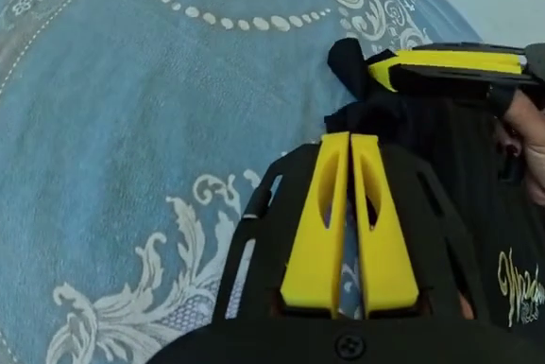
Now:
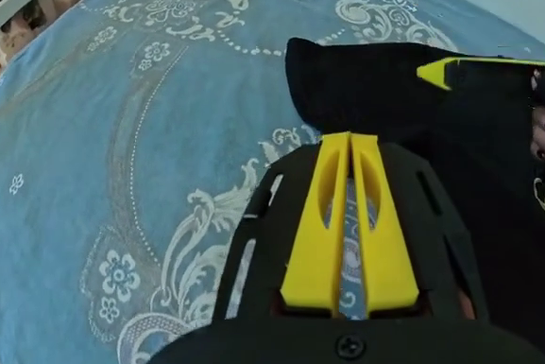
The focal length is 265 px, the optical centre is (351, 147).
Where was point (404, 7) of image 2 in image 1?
[402, 1]
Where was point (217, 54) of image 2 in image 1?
[131, 4]
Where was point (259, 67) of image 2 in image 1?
[190, 43]
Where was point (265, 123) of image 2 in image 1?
[182, 163]
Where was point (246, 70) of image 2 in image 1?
[167, 44]
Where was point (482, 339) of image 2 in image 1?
on the gripper
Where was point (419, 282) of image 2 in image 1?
on the gripper
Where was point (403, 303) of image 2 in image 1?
on the gripper
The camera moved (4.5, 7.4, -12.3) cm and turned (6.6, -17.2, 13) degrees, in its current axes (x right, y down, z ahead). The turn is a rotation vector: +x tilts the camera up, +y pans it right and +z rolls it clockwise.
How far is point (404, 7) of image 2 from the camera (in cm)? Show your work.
Match in image 1: (402, 1)
Lens distortion: too large to triangulate
Estimated depth ~ 57.6 cm
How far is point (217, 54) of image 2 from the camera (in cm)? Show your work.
Match in image 1: (131, 4)
Lens distortion: too large to triangulate
Estimated depth ~ 33.5 cm
